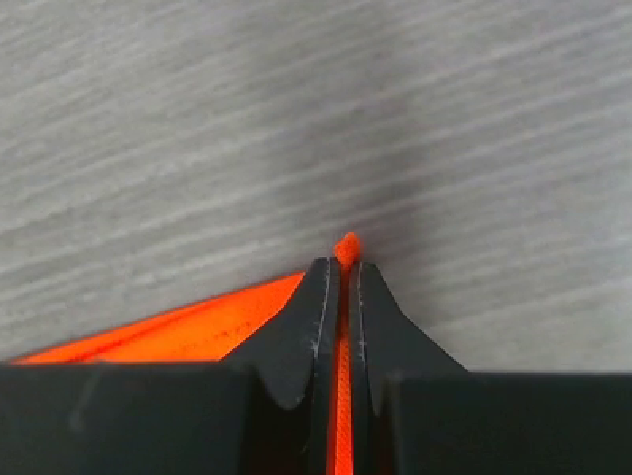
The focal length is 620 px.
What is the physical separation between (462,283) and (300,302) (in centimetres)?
5.2

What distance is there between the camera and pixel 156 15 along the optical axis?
6.00 inches

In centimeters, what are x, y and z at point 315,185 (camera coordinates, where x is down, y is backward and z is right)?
(-1.3, -15.2, 0.0)

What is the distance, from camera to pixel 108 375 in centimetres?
3.6

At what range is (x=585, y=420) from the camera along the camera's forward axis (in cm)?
3.3

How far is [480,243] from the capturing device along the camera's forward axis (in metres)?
0.146

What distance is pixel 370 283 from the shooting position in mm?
125

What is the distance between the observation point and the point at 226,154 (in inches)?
6.15

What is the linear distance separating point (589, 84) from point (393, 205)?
5.2 centimetres

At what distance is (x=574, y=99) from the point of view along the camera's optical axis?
0.438 ft

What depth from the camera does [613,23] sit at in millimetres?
128

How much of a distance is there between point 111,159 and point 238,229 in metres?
0.038

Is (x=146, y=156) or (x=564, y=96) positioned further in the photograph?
(x=146, y=156)

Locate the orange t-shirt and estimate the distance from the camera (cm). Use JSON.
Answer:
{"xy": [164, 331], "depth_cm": 17.1}

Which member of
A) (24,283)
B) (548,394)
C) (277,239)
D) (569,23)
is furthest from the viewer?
(24,283)

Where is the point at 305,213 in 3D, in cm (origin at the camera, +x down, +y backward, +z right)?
(-0.6, -15.5, -0.2)

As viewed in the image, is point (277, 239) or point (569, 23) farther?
point (277, 239)
